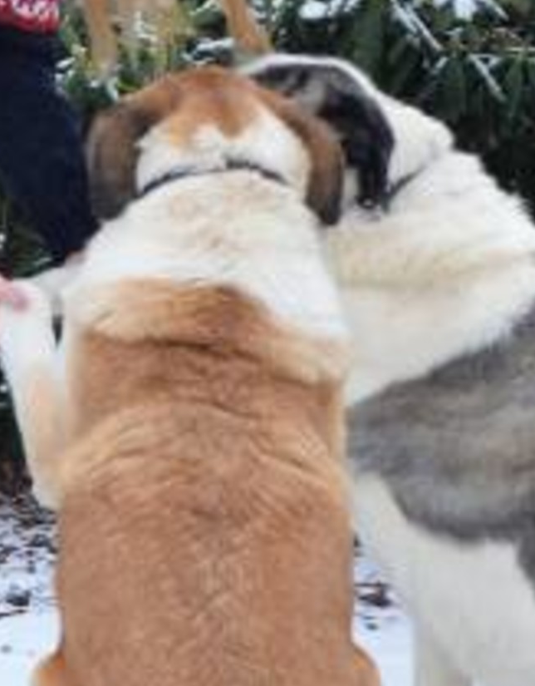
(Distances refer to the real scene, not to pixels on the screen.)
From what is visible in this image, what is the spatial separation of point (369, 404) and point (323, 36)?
5.12m

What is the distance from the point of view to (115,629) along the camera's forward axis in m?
9.23

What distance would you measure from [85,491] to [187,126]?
0.62 meters

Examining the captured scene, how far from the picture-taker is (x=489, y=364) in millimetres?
11898

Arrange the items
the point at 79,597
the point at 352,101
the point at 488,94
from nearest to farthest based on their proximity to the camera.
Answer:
the point at 79,597, the point at 352,101, the point at 488,94

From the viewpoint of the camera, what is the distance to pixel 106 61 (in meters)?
10.5

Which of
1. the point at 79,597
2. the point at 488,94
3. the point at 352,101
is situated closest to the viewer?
the point at 79,597

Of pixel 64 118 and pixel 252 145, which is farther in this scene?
pixel 64 118

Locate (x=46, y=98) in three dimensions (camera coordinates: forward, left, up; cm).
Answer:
(1175, 39, 43)

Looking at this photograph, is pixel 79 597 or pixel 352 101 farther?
pixel 352 101

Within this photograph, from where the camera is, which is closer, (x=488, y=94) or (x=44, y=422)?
(x=44, y=422)

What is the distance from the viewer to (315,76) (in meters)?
11.4

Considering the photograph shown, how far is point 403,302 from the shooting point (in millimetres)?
11931

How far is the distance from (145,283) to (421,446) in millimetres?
2413

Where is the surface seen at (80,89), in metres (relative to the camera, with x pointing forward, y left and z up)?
(16.95, 0.47, 0.64)

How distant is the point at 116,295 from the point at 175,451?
0.29 m

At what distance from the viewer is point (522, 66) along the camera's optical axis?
1673cm

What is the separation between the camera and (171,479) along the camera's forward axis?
9311 millimetres

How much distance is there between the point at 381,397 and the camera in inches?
471

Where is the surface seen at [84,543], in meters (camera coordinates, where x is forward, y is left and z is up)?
(9.38, 0.26, -0.28)

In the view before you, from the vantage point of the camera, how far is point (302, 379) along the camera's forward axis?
31.3ft

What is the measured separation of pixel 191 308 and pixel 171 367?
0.09 m

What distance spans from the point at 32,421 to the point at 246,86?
59cm
